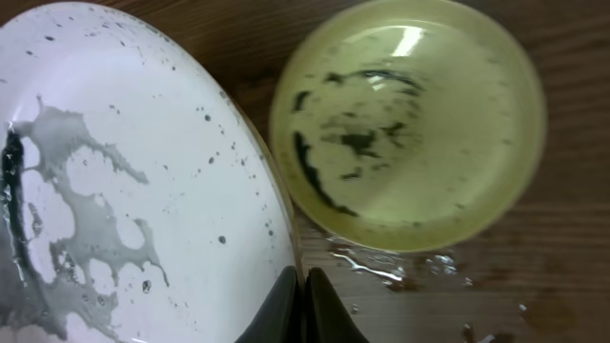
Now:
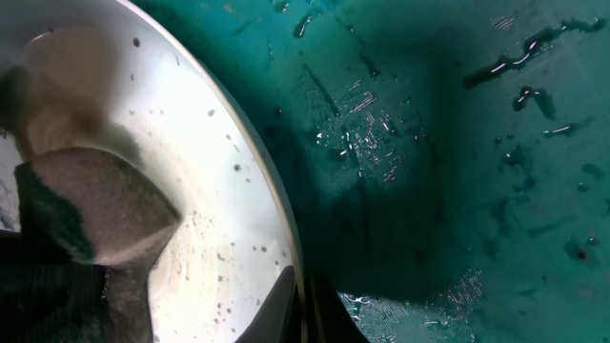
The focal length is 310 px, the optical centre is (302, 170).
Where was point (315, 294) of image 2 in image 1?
on the gripper
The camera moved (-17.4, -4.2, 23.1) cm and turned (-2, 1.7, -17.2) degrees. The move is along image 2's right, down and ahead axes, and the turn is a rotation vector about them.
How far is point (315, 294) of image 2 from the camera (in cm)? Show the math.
Same point in image 1: it moves with the camera, so can't triangulate
Depth by eye ~ 7.3 cm
